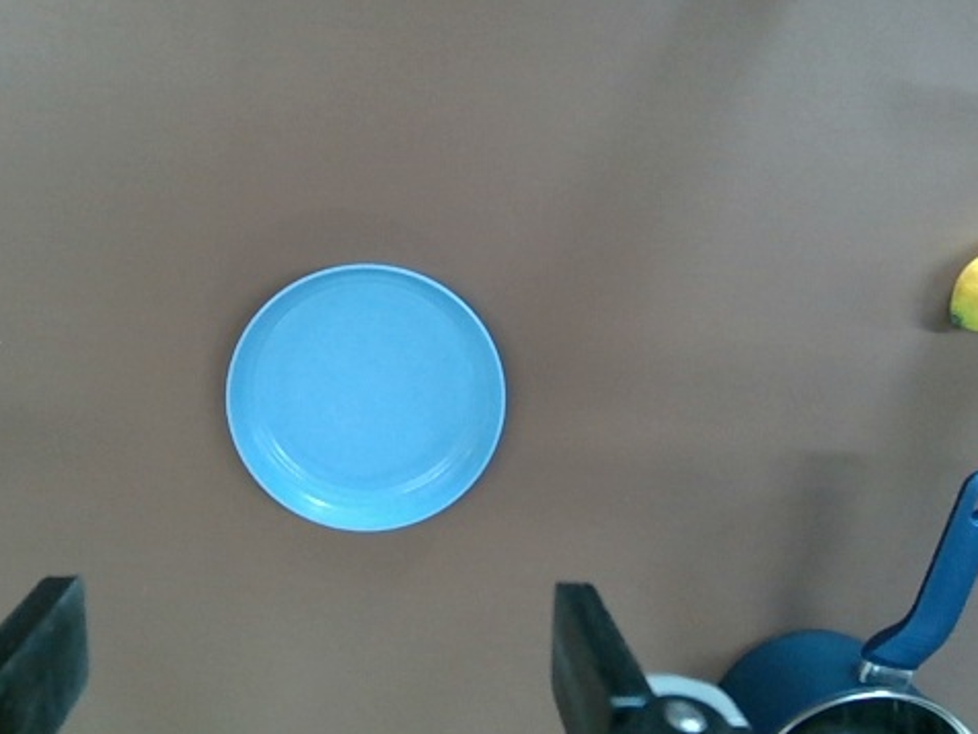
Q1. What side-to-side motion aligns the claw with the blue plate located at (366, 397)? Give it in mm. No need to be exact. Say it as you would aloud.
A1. six millimetres to the right

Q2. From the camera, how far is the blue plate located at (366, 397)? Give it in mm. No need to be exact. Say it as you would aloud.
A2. five hundred eighty-six millimetres

